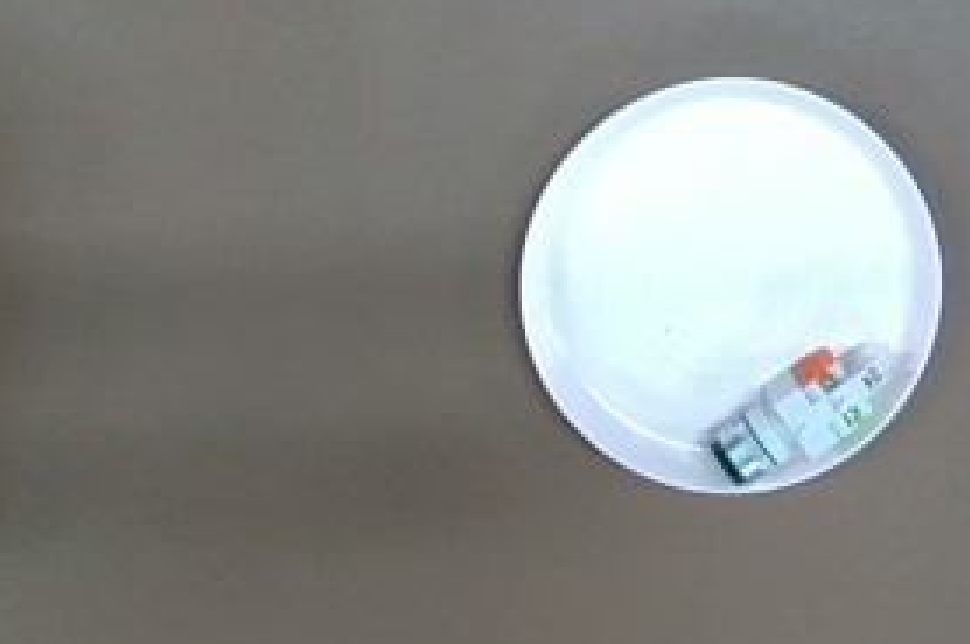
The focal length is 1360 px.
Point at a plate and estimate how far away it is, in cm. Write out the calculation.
Pixel: (733, 225)
Edge pixels: (520, 287), (940, 287)
Size in pixels = 940 - 520 = 420 px
Physical size: about 18.6 cm
Depth = focal length * physical size / size in pixels = 1360 * 18.6 / 420 = 60.2 cm
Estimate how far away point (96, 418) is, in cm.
62.6
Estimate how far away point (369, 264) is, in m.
0.614
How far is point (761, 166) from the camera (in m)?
0.604
